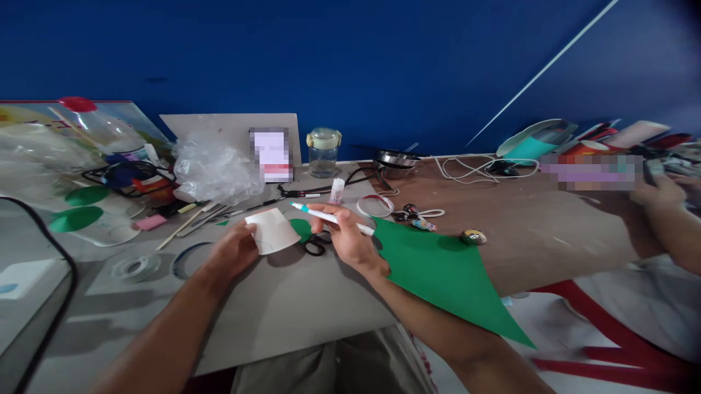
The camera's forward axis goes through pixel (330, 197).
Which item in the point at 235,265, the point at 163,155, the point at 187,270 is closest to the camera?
the point at 235,265

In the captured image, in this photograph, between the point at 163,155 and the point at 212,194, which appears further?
the point at 163,155

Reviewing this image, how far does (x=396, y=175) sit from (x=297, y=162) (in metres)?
0.295

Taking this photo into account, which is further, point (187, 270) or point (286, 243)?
point (187, 270)

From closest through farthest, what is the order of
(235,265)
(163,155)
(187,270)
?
(235,265)
(187,270)
(163,155)

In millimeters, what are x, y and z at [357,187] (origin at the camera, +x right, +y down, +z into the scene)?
(72, -36, 471)

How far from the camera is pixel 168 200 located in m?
0.373

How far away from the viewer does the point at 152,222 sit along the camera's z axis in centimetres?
33.9

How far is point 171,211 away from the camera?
1.210ft

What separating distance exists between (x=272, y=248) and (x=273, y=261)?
0.290 ft

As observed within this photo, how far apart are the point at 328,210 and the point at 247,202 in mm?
265

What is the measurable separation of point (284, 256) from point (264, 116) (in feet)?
1.255

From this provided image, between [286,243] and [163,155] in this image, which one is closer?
[286,243]

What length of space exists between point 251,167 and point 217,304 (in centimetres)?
31.9

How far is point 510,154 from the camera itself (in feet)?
2.101

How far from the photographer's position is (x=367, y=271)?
8.84 inches

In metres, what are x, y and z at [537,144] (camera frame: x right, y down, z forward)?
(0.684, -0.231, 0.579)

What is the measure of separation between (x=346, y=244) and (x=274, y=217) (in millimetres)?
119

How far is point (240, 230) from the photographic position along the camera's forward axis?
0.773ft

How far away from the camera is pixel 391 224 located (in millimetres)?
377

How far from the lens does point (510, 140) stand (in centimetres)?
60.7

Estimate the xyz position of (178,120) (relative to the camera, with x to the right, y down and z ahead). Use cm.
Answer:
(-30.1, -20.0, 34.5)

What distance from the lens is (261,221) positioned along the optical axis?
0.826 feet
